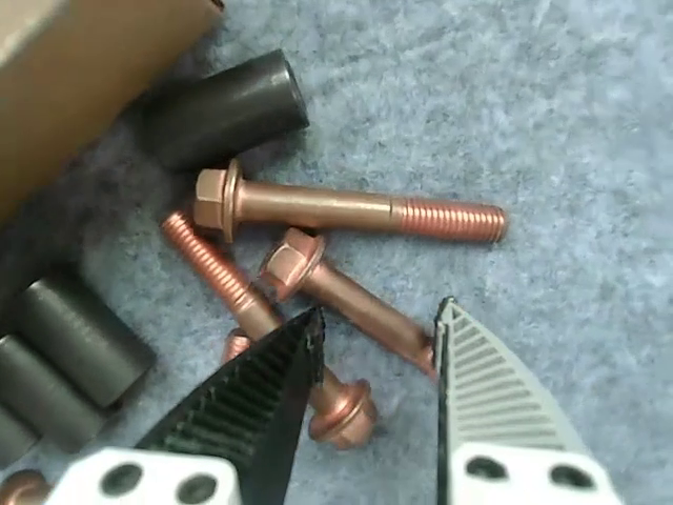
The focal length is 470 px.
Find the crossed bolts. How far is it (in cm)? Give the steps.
Position in the image: (347, 204)
Edges: (194, 201), (447, 200)
Apparent size = sqrt((447 - 194)^2 + (201 - 200)^2) = 253 px
True size: about 6.0 cm
Distance from the camera = focal length * true size / apparent size = 470 * 6.0 / 253 = 11.1 cm
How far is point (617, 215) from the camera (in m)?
0.12
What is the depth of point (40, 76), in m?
0.07
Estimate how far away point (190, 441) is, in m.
0.08
